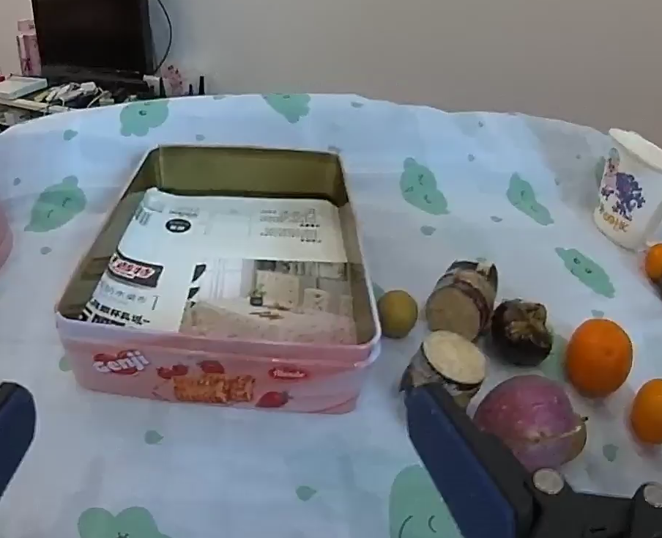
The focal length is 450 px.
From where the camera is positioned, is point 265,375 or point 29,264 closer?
point 265,375

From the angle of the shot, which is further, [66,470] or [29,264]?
[29,264]

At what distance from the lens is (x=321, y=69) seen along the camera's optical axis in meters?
1.428

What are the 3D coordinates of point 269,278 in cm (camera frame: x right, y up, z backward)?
(-3.9, -0.6, -28.5)

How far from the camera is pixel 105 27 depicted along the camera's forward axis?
1.470 m

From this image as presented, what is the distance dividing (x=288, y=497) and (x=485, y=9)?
138.1cm

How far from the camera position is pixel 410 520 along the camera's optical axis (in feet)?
0.567

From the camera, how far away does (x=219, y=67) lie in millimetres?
1551

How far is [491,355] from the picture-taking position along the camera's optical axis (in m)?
0.259

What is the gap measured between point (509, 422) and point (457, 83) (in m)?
1.326

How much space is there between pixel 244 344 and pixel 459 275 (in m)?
0.139

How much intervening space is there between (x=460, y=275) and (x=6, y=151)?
383 millimetres

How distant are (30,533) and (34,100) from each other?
6.817 feet

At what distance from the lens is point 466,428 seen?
9.3cm

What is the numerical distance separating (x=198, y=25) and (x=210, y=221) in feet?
4.958

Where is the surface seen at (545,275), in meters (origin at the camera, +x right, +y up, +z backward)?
(0.176, -0.006, -0.334)

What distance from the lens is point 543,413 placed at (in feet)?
0.551

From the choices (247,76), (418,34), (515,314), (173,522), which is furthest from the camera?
(247,76)

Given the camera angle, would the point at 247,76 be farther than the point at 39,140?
Yes

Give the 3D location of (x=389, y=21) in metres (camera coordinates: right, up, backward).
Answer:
(0.225, 0.765, -1.260)

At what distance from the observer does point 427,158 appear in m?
0.420

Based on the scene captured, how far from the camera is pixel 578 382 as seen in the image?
239 millimetres

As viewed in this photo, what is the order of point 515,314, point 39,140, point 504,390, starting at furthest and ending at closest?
point 39,140, point 515,314, point 504,390
